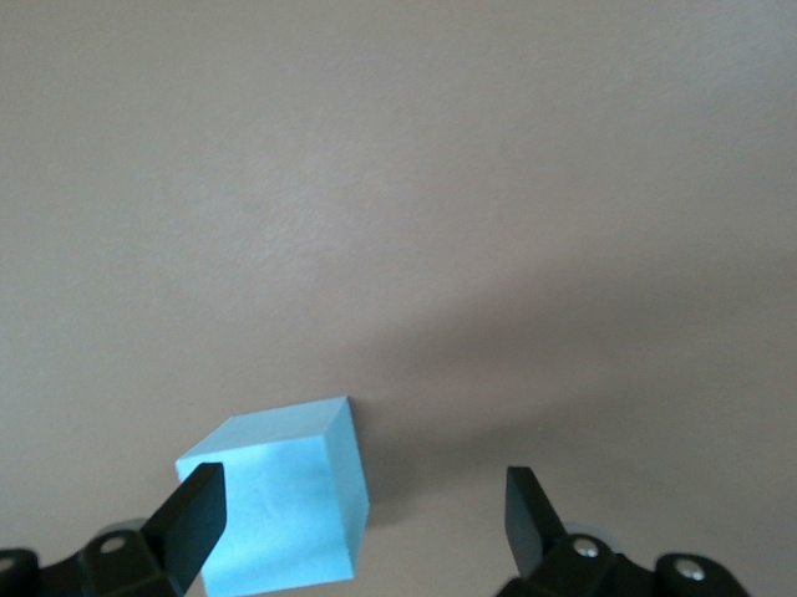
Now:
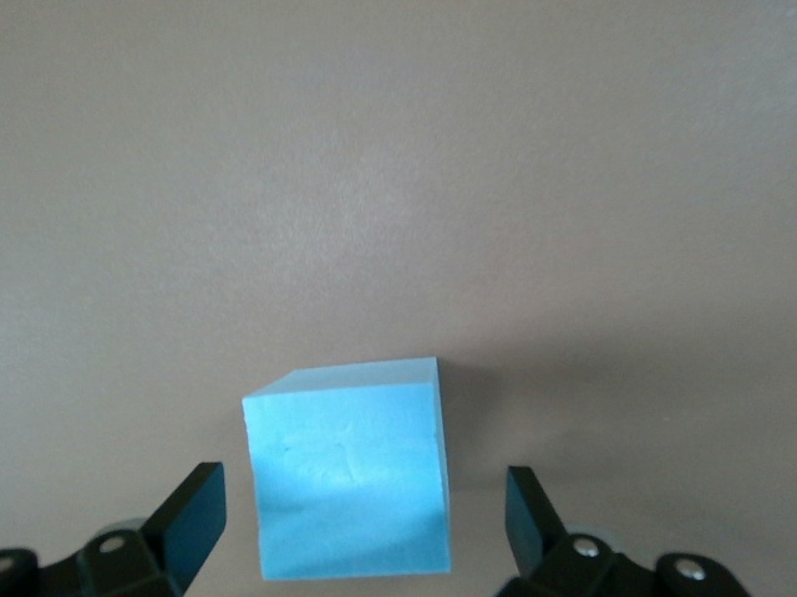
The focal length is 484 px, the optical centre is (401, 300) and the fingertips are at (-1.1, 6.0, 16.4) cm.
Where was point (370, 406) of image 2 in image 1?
[277, 457]
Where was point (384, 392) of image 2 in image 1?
[287, 445]
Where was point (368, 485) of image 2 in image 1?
[282, 518]
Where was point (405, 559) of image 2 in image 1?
[317, 572]
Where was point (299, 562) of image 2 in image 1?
[235, 587]
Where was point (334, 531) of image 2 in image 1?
[259, 556]
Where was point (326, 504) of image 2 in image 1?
[251, 536]
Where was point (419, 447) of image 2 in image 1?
[319, 486]
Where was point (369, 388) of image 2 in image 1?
[275, 443]
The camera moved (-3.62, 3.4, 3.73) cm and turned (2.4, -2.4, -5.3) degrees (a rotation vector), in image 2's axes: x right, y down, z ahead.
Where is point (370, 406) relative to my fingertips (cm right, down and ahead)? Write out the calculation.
In image 1: (277, 457)
Lens distortion: small
Corrected for the turn = (277, 457) rotated by (-2.4, 2.4, 5.3) degrees = (282, 467)
Shift in x = 282 − 370 = -88 px
Pixels from centre = 282 − 401 = -119 px
Depth = (focal length × move right − pixels from centre × move ahead) / shift = (484 × (-3.62) − (-119) × 3.73) / (-88) = (-1752.08 − (-443.87)) / (-88) = -1308.21 / (-88) = 14.9 cm
Right of the camera = (x − centre x) × depth / focal length = (370 − 401) × 14.9 / 484 = -1.0 cm
Down from the camera = (y − centre y) × depth / focal length = (406 − 300) × 14.9 / 484 = 3.3 cm
Offset = (right, down, depth) − fingertips = (-1.0, 3.3, 14.9) − (-1.1, 6.0, 16.4) = (0.1, -2.7, -1.5) cm
Between the fingers? no
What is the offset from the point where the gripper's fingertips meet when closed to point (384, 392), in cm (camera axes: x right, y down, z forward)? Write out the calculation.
In image 1: (287, 445)
Lens distortion: small
Corrected for the turn = (287, 445) rotated by (-2.4, 2.4, 5.3) degrees = (293, 456)
Shift in x = 293 − 384 = -91 px
Pixels from centre = 293 − 401 = -108 px
Depth = (focal length × move right − pixels from centre × move ahead) / shift = (484 × (-3.62) − (-108) × 3.73) / (-91) = (-1752.08 − (-402.84)) / (-91) = -1349.24 / (-91) = 14.8 cm
Right of the camera = (x − centre x) × depth / focal length = (384 − 401) × 14.8 / 484 = -0.5 cm
Down from the camera = (y − centre y) × depth / focal length = (392 − 300) × 14.8 / 484 = 2.8 cm
Offset = (right, down, depth) − fingertips = (-0.5, 2.8, 14.8) − (-1.1, 6.0, 16.4) = (0.6, -3.2, -1.6) cm
Between the fingers? no
